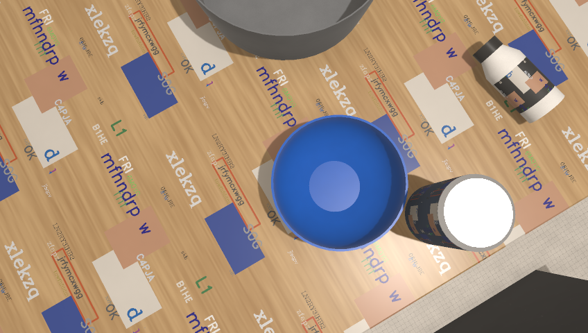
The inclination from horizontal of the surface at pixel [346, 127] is 64 deg.
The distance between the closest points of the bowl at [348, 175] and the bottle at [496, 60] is 14.1 centimetres.
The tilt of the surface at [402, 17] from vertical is 90 deg.
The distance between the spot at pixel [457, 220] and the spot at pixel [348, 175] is 15.0 centimetres.
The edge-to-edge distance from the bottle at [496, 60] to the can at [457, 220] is 11.1 centimetres.
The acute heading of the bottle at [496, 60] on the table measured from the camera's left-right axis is 48 deg.
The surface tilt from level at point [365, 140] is 54 deg.
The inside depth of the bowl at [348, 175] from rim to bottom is 5.5 centimetres.
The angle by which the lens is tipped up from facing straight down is 7 deg.
